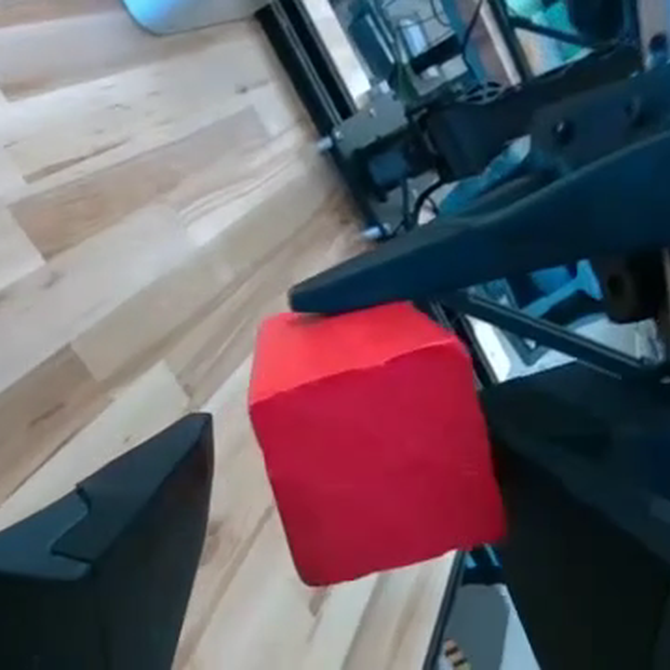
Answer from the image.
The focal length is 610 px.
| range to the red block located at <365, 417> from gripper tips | 3 centimetres |
